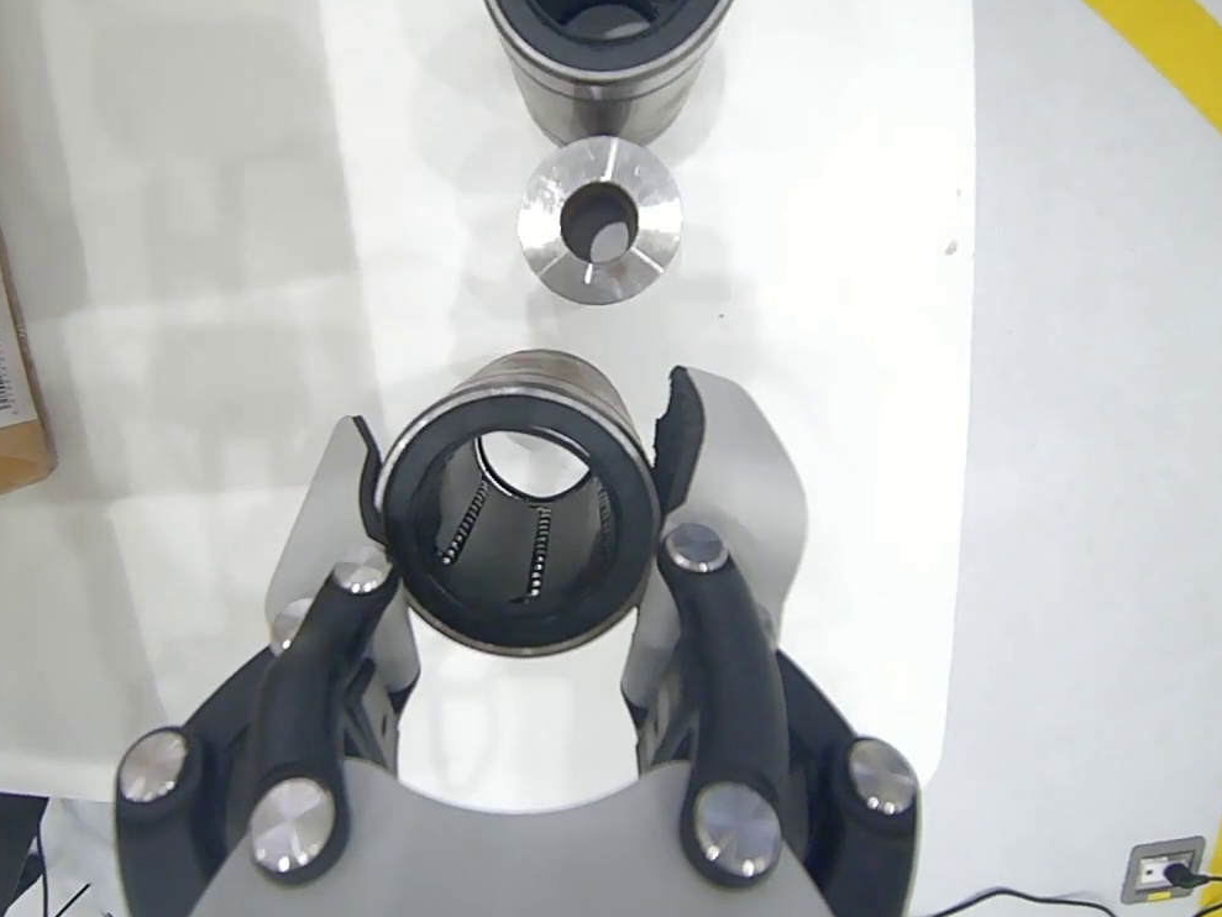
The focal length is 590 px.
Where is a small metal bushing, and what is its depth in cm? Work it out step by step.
Position in the image: (596, 219)
Opposite edges: (541, 280), (659, 162)
Size in pixels = sqrt((659 - 541)^2 + (280 - 162)^2) = 167 px
True size ≈ 3.8 cm
Depth = focal length * true size / size in pixels = 590 * 3.8 / 167 = 13.4 cm
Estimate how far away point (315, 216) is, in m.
0.19
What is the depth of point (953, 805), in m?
0.82
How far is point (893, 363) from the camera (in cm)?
18.1
